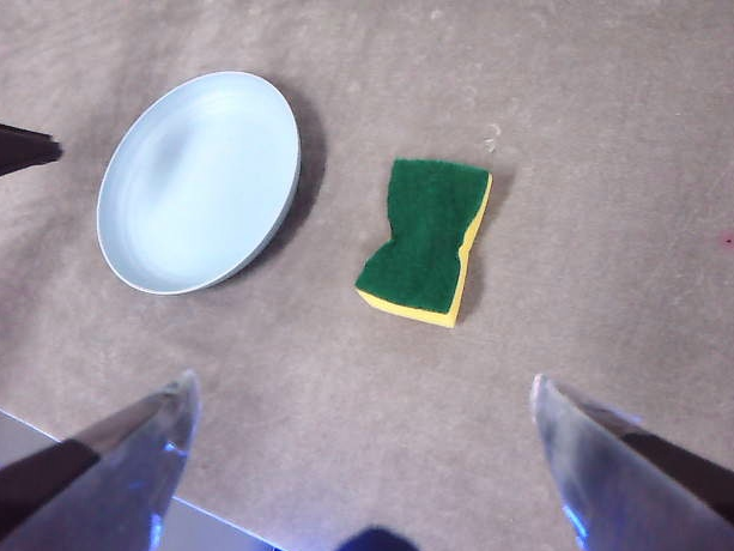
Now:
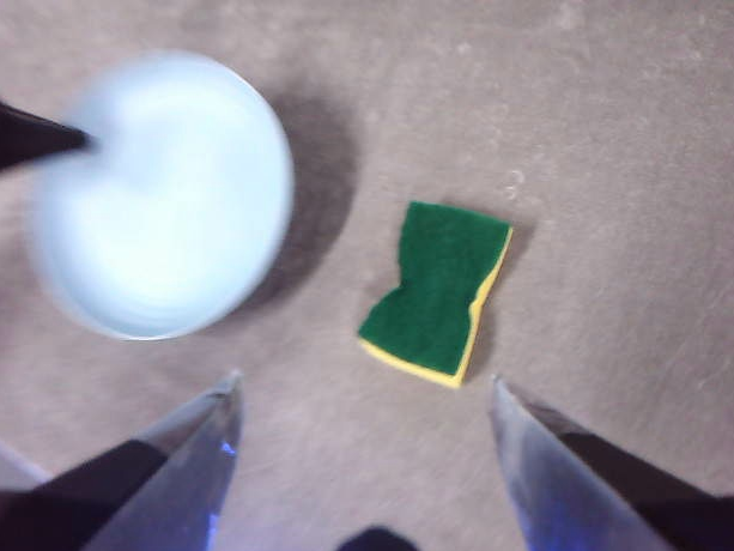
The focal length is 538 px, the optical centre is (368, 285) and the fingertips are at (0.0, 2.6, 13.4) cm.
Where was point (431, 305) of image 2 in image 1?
[421, 252]
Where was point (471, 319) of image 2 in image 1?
[459, 261]
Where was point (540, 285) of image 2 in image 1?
[522, 227]
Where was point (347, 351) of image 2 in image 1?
[348, 306]
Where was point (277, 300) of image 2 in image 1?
[278, 266]
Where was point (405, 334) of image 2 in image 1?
[398, 282]
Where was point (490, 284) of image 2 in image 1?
[475, 229]
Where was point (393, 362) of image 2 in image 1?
[390, 310]
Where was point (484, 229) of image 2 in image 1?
[465, 177]
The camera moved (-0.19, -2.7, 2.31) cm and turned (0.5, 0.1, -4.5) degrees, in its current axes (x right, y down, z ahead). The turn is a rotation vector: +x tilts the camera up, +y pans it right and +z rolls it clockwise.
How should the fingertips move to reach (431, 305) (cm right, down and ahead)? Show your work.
Match in image 1: (421, 252)
Lens distortion: small
With the camera's turn undone = (421, 252) rotated by (-0.5, -0.1, 4.5) degrees = (422, 261)
Shift in y = 261 − 305 = -44 px
Pixels from centre = 261 − 285 = -24 px
Depth = (focal length × move down − pixels from centre × move ahead) ÷ shift = (538 × (-2.7) − (-24) × 2.31) ÷ (-44) = (-1452.6 − (-55.44)) ÷ (-44) = -1397.16 ÷ (-44) = 31.8 cm
Right of the camera = (x − centre x) × depth ÷ focal length = (431 − 368) × 31.8 ÷ 538 = 3.7 cm
Down from the camera = (y − centre y) × depth ÷ focal length = (305 − 285) × 31.8 ÷ 538 = 1.2 cm
Offset = (right, down, depth) − fingertips = (3.7, 1.2, 31.8) − (0.0, 2.6, 13.4) = (3.7, -1.4, 18.4) cm
Between the fingers? no
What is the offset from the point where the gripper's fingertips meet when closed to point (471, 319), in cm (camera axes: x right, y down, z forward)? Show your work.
Match in image 1: (459, 261)
Lens distortion: small
With the camera's turn undone = (459, 261) rotated by (-0.5, -0.1, 4.5) degrees = (459, 273)
Shift in y = 273 − 319 = -46 px
Pixels from centre = 273 − 285 = -12 px
Depth = (focal length × move down − pixels from centre × move ahead) ÷ shift = (538 × (-2.7) − (-12) × 2.31) ÷ (-46) = (-1452.6 − (-27.72)) ÷ (-46) = -1424.88 ÷ (-46) = 31.0 cm
Right of the camera = (x − centre x) × depth ÷ focal length = (471 − 368) × 31.0 ÷ 538 = 5.9 cm
Down from the camera = (y − centre y) × depth ÷ focal length = (319 − 285) × 31.0 ÷ 538 = 2.0 cm
Offset = (right, down, depth) − fingertips = (5.9, 2.0, 31.0) − (0.0, 2.6, 13.4) = (5.9, -0.6, 17.6) cm
Between the fingers? no
